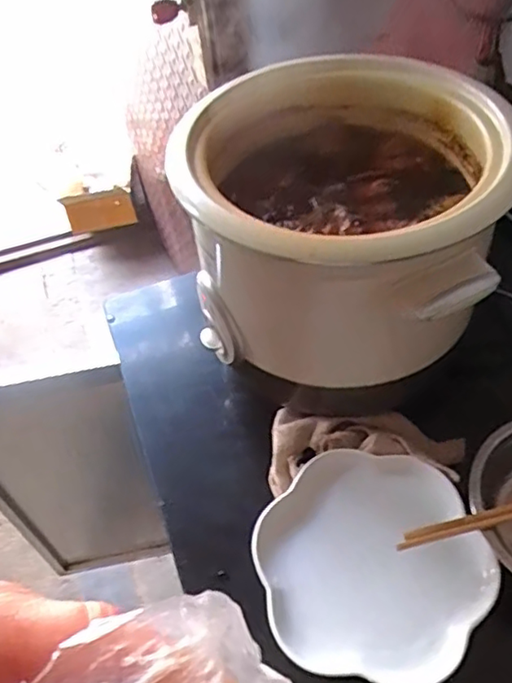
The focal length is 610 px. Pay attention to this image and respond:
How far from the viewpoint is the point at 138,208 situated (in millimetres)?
2284

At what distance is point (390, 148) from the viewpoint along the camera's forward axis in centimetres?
58.1

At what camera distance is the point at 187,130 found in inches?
21.43

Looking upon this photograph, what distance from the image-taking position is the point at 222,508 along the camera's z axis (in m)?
0.57

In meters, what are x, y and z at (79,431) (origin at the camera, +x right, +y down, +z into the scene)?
(-0.239, 0.121, 0.834)

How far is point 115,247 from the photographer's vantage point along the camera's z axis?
2091 millimetres

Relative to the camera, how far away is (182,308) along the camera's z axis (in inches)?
31.56

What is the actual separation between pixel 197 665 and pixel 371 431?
452 millimetres

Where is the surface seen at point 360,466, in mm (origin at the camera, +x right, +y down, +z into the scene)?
(93, 112, 547)

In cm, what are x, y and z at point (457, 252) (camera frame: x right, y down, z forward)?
(14.5, -6.4, 44.0)

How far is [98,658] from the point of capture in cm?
12.7

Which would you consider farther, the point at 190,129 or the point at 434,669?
the point at 190,129

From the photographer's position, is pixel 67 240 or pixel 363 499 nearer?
pixel 363 499

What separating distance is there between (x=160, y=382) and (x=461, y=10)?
0.66 metres

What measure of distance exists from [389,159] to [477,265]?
17.6cm

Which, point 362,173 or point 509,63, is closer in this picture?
point 362,173

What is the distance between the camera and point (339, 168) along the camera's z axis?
573mm

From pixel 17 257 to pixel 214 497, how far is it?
1741 mm

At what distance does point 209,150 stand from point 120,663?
48.1cm

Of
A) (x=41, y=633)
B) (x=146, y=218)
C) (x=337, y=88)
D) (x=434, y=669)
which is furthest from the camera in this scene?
(x=146, y=218)

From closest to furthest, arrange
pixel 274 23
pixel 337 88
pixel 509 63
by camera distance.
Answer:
pixel 337 88, pixel 509 63, pixel 274 23

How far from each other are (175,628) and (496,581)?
0.41 meters

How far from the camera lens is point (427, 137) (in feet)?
1.97
